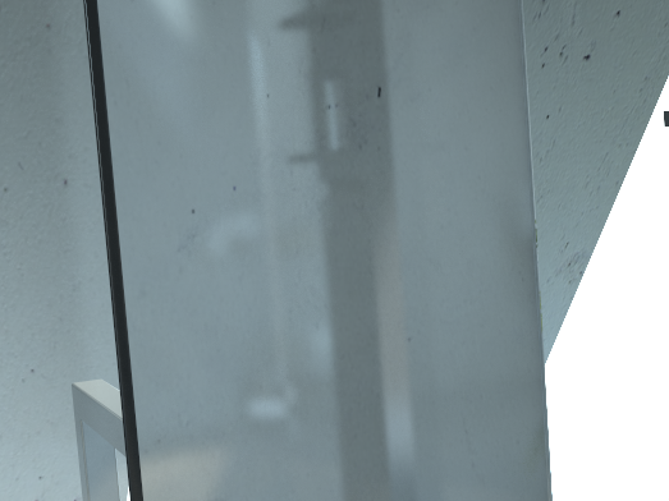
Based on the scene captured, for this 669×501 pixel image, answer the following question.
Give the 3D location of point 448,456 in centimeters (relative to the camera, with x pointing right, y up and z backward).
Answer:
(19, -34, -188)

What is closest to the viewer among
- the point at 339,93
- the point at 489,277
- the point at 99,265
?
the point at 99,265

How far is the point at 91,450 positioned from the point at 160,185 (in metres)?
1.22

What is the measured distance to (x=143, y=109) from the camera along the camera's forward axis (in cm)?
165

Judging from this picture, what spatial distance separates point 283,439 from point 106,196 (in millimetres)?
1391

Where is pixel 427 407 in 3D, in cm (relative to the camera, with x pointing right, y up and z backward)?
(15, -26, -186)

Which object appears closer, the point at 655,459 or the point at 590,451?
the point at 655,459

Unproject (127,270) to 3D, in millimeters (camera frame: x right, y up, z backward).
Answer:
(-304, -29, -1647)

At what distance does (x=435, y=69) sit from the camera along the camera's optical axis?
6.05 feet

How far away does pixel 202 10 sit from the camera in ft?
5.51

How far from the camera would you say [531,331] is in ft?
6.36

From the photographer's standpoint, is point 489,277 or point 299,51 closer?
point 299,51

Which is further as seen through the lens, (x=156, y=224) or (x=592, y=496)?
(x=592, y=496)

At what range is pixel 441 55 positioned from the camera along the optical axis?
6.07ft

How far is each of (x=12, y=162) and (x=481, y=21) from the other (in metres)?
1.39

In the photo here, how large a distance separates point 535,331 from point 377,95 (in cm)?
49

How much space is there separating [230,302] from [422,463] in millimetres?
429

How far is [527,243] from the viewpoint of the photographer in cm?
193

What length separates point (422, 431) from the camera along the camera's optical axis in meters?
1.86

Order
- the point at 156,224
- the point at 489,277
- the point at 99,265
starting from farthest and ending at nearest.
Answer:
the point at 489,277, the point at 156,224, the point at 99,265

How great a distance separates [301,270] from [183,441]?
319mm

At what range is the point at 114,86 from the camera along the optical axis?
163cm

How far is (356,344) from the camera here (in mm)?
1806
